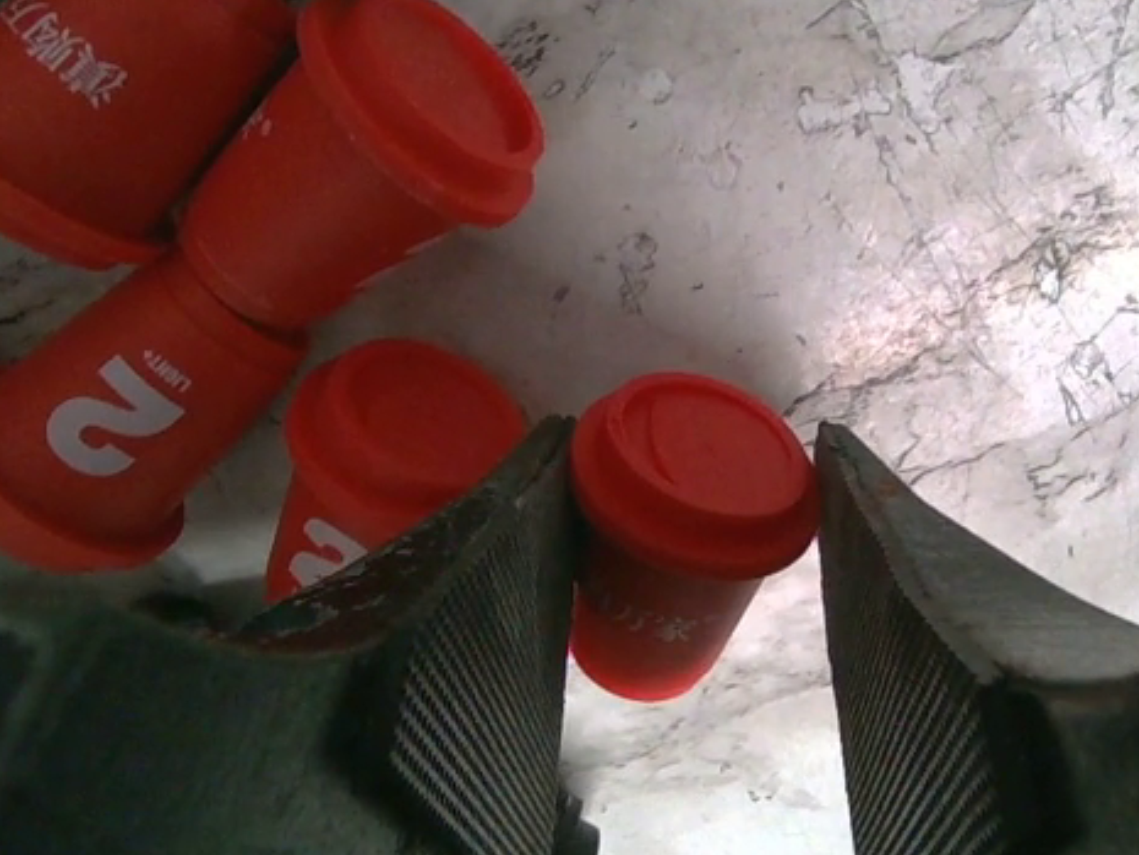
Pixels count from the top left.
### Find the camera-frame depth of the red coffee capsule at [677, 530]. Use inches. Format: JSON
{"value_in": 4.9}

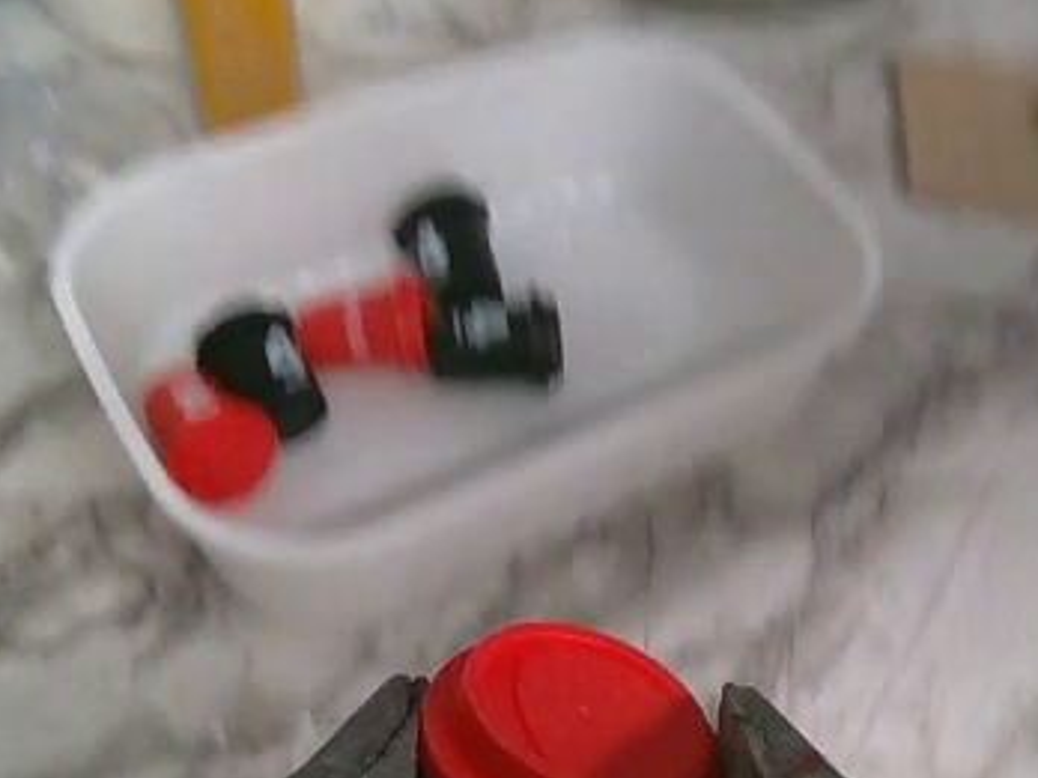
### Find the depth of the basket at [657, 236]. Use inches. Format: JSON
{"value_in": 18.2}

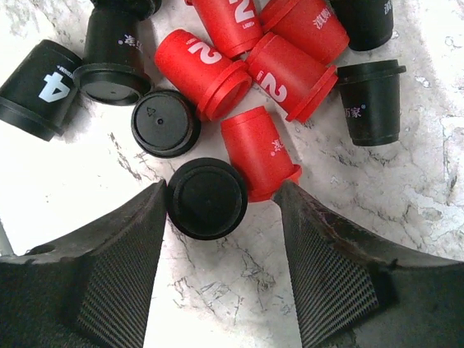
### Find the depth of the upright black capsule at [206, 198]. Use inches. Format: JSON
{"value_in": 5.4}

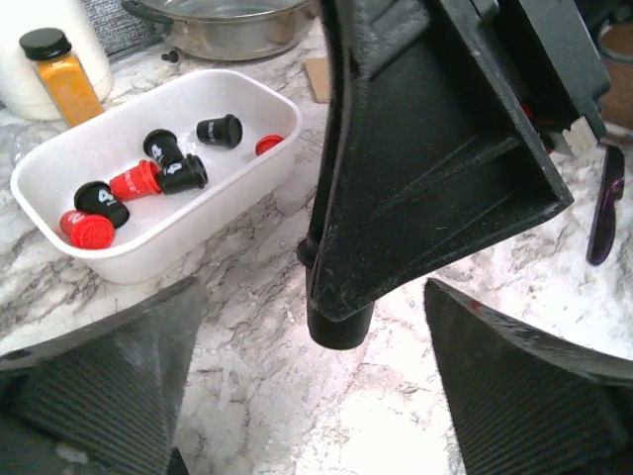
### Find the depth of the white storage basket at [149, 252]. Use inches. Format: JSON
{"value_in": 11.8}

